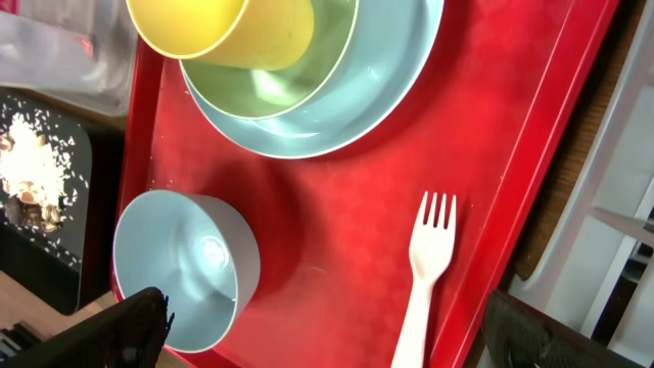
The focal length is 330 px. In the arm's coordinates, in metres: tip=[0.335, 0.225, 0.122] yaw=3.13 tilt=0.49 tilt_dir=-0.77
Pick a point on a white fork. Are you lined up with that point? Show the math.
White fork: at (432, 238)
Going straight down, the gripper lands at: (396, 218)
Gap right in the picture ~ 0.024 m
Gap up in the picture ~ -0.010 m
Picture right, in the arm's axes = (cos(yaw), sin(yaw)) = (cos(3.13), sin(3.13)) = (-1.000, 0.012)
Picture up, in the arm's axes = (-sin(yaw), cos(yaw)) = (-0.012, -1.000)
Move = gap right * picture right + gap up * picture up = 0.024 * (-1.000, 0.012) + (-0.010) * (-0.012, -1.000) = (-0.024, 0.010) m
Goal = tip + move = (0.335, 0.225) + (-0.024, 0.010) = (0.311, 0.235) m
Length of the move = sqrt((-0.024)**2 + 0.010**2) = 0.026 m
Lined up (within 0.02 m)? 0.026 >= 0.02, so no
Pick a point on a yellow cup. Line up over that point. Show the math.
Yellow cup: at (241, 34)
Going straight down, the gripper lands at: (396, 218)
Gap right in the picture ~ -0.055 m
Gap up in the picture ~ 0.095 m
Picture right, in the arm's axes = (cos(yaw), sin(yaw)) = (cos(3.13), sin(3.13)) = (-1.000, 0.012)
Picture up, in the arm's axes = (-sin(yaw), cos(yaw)) = (-0.012, -1.000)
Move = gap right * picture right + gap up * picture up = -0.055 * (-1.000, 0.012) + 0.095 * (-0.012, -1.000) = (0.054, -0.096) m
Goal = tip + move = (0.335, 0.225) + (0.054, -0.096) = (0.389, 0.129) m
Length of the move = sqrt(0.054**2 + (-0.096)**2) = 0.110 m
Already lined up (within 0.02 m)? 0.110 >= 0.02, so no
